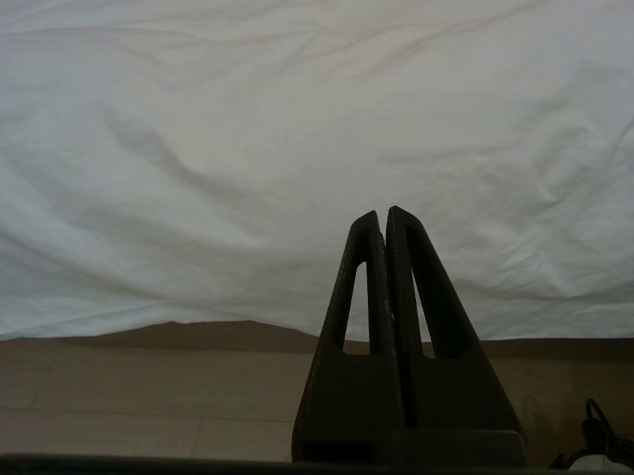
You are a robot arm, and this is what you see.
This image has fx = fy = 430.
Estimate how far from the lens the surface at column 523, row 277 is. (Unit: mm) Approximately 342 millimeters.
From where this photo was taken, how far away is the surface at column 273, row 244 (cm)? I'd estimate 34.1 centimeters.
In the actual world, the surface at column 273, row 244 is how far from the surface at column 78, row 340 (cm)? 72.2 centimeters or so.
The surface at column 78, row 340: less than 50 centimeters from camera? No
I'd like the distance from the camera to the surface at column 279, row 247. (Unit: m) The surface at column 279, row 247 sits about 0.342 meters away.
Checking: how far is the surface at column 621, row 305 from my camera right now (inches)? Somewhere near 14.3 inches.
